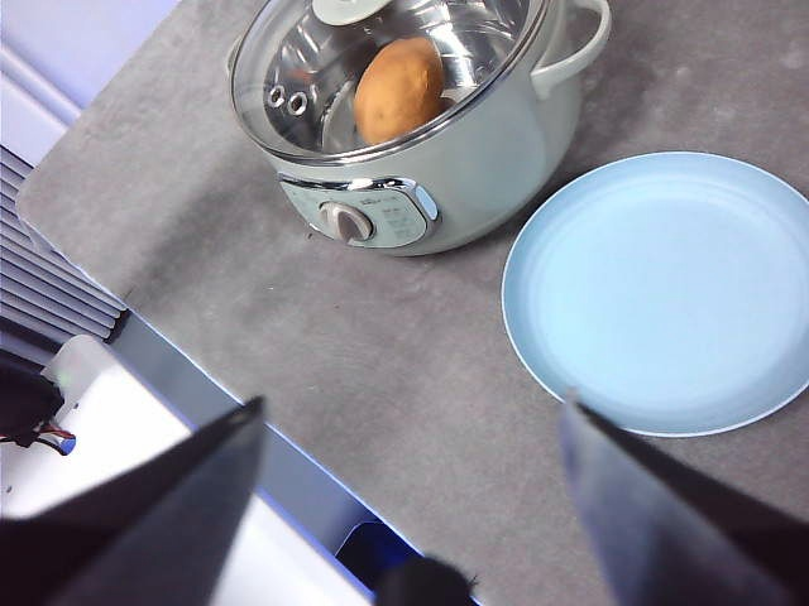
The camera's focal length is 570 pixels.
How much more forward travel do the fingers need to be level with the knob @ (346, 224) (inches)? 10.7 inches along the approach axis.
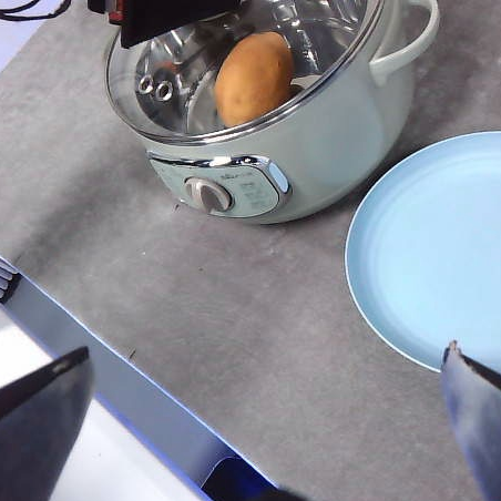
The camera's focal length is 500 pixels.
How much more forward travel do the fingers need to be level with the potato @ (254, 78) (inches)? 12.9 inches along the approach axis.
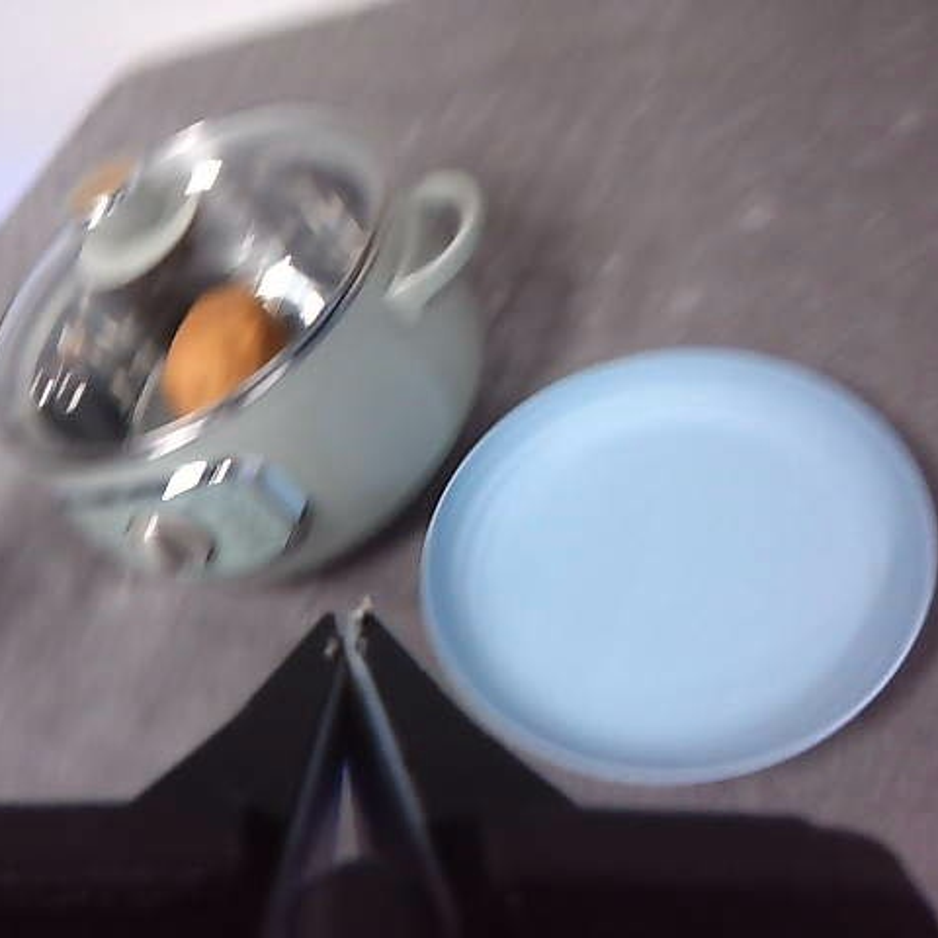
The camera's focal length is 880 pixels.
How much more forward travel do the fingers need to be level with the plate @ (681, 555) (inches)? 8.7 inches along the approach axis.
